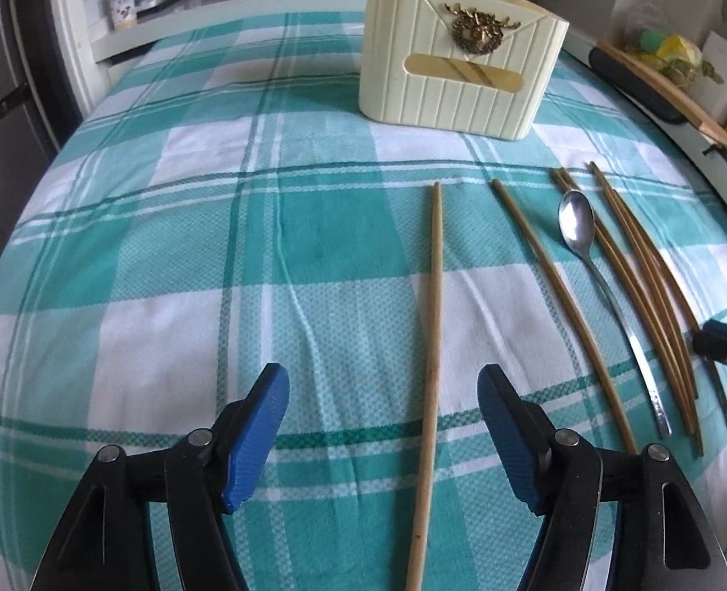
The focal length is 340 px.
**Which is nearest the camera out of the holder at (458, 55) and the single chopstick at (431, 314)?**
The single chopstick

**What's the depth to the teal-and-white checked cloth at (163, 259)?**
0.177 m

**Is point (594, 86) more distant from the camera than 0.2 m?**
Yes

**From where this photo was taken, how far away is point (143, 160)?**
0.227 m

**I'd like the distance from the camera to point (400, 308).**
0.169 m

